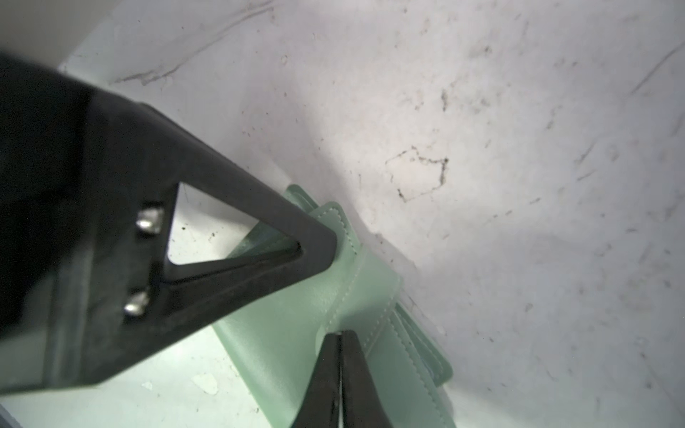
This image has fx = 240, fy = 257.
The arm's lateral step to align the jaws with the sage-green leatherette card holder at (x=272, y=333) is 30 millimetres left.
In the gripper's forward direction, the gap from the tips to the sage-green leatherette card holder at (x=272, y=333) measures 10 millimetres.
